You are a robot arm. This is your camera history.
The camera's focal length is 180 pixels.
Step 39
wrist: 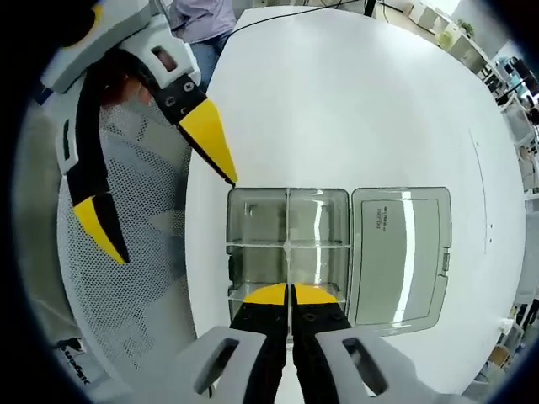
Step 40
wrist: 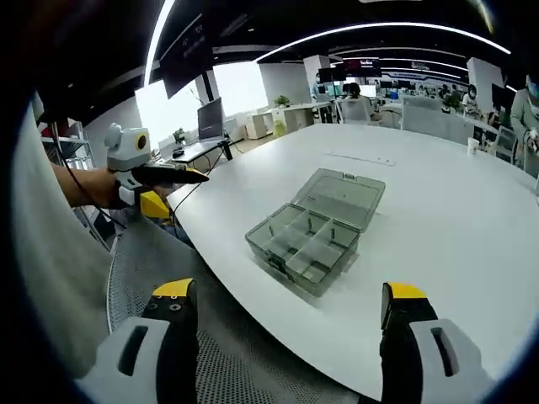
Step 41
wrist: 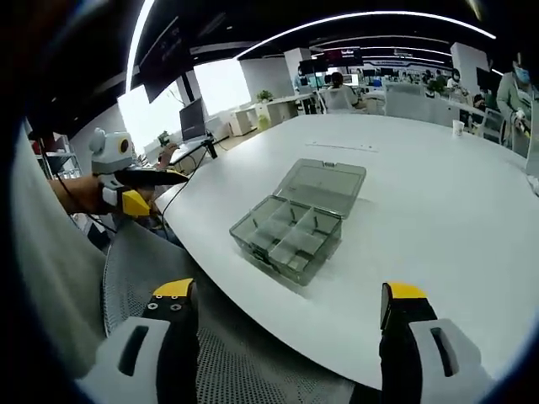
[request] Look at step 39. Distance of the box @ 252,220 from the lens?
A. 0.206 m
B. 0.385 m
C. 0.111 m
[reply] A.
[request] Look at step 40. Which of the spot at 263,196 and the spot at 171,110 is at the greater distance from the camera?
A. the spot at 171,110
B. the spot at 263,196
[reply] A.
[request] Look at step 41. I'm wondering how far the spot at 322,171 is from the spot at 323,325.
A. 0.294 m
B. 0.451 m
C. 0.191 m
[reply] A.
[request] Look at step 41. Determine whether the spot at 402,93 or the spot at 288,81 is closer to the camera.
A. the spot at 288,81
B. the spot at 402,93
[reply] B.
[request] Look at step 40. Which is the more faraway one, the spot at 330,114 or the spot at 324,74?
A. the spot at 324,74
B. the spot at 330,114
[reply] B.
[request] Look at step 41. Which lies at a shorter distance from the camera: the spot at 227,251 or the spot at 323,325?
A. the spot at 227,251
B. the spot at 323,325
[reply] B.
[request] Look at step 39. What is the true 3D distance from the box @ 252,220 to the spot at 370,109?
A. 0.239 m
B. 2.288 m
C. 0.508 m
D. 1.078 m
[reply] A.
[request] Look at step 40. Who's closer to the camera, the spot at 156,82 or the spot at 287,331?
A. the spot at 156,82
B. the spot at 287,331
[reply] B.
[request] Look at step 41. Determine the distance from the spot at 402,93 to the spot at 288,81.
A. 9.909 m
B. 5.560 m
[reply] B.
